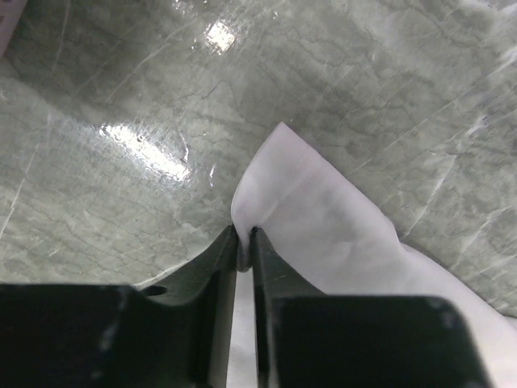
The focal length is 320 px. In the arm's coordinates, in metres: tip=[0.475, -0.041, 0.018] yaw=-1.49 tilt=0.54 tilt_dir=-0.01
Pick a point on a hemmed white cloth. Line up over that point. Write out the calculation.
Hemmed white cloth: at (320, 222)
Spot straight below the gripper: (244, 229)
Gap right in the image ≈ 0.035 m
Gap up in the image ≈ 0.005 m
Image right, in the arm's axes = (cos(yaw), sin(yaw)) = (cos(-1.49), sin(-1.49)) = (0.081, -0.997)
Image up, in the arm's axes = (-sin(yaw), cos(yaw)) = (0.997, 0.081)
Move = gap right × image right + gap up × image up = 0.035 × (0.081, -0.997) + 0.005 × (0.997, 0.081) = (0.008, -0.034) m
New position = tip + move = (0.475, -0.041) + (0.008, -0.034) = (0.483, -0.075) m
Length of the move = √(0.008² + (-0.034)²) = 0.035 m
Already lined up (within 0.02 m)? 0.035 ≥ 0.02, so no
